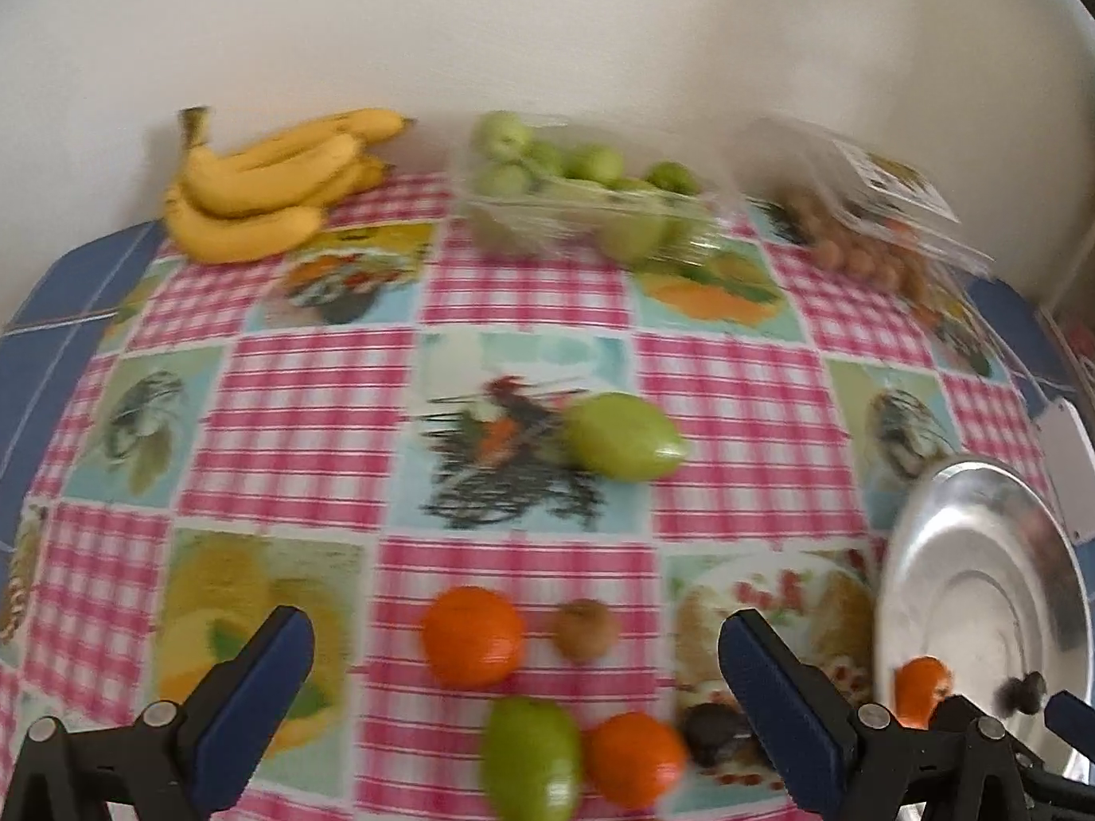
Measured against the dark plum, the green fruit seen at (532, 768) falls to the left in the image.
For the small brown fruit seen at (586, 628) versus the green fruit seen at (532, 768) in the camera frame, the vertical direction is up.
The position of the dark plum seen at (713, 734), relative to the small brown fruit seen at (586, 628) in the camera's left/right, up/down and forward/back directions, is 1.9 in right, 1.6 in down and 0.8 in back.
